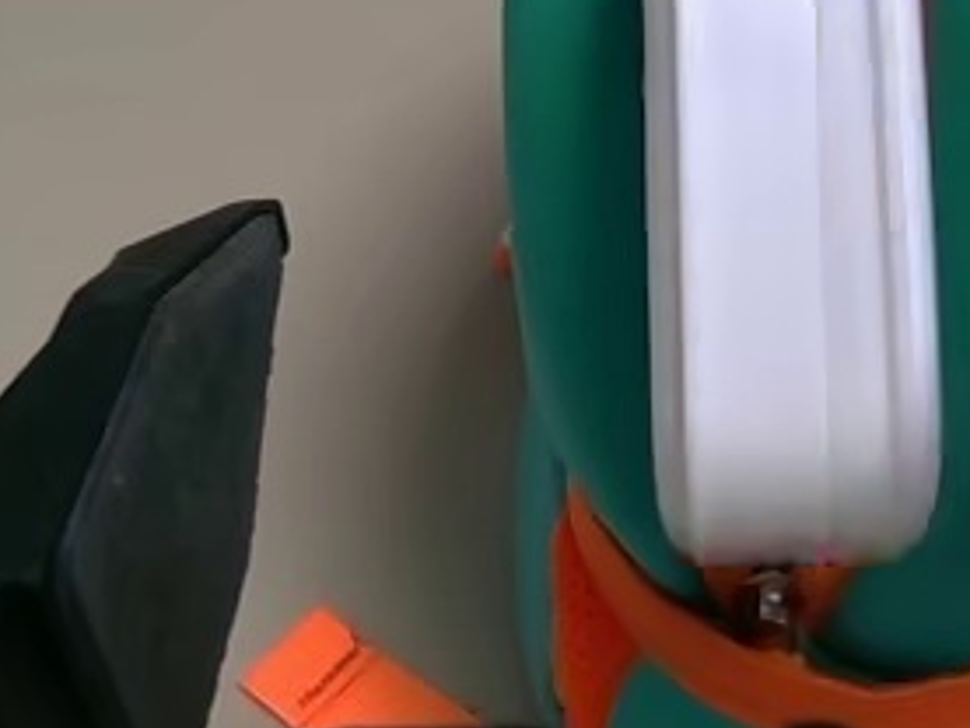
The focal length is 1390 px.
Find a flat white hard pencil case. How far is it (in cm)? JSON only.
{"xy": [796, 162], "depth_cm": 14.7}
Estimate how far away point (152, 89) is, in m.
0.473
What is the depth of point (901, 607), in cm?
18.9
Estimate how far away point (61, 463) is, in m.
0.083
